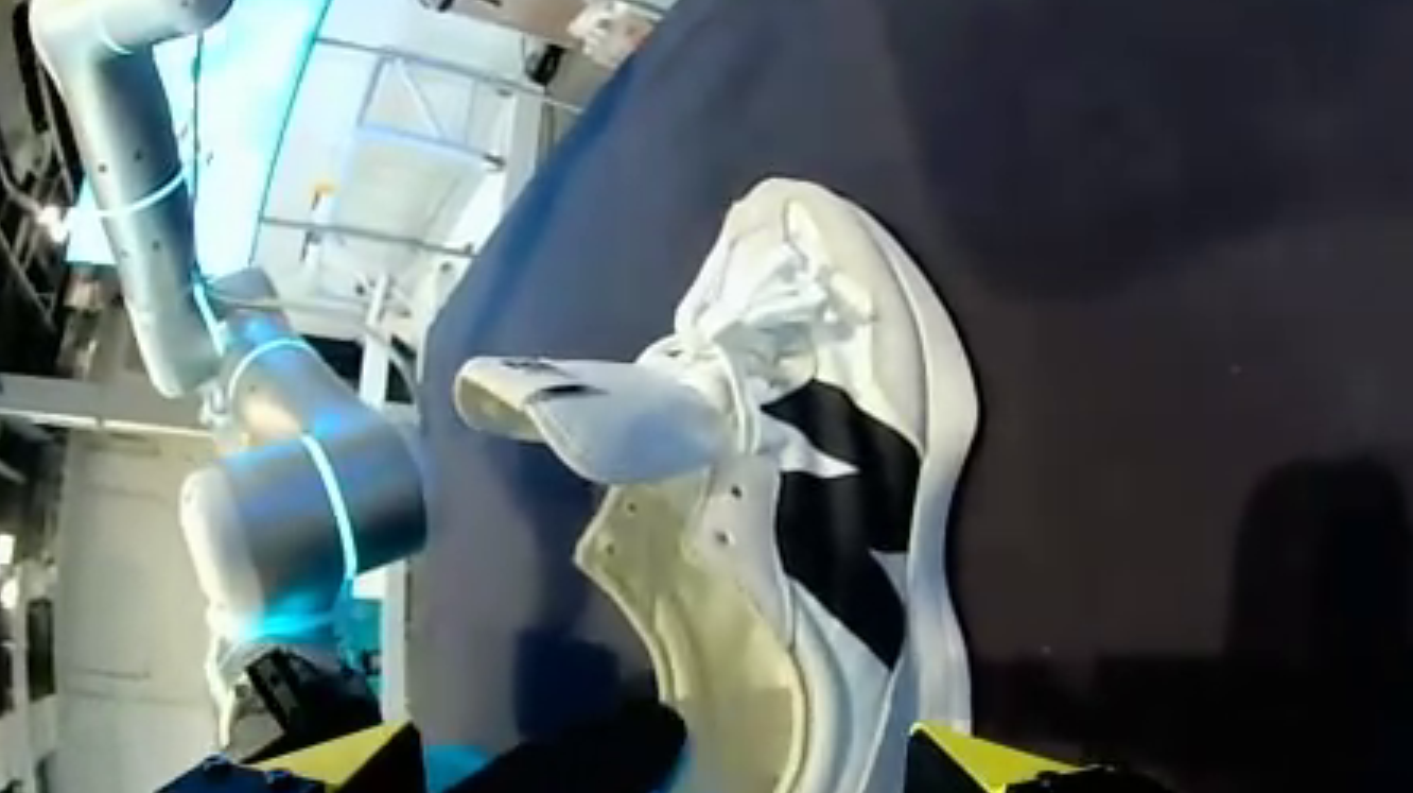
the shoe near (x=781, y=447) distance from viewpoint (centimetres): 21.8
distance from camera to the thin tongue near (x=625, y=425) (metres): 0.188
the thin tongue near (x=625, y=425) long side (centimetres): 8.3
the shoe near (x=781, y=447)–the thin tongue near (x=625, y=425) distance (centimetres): 5.8
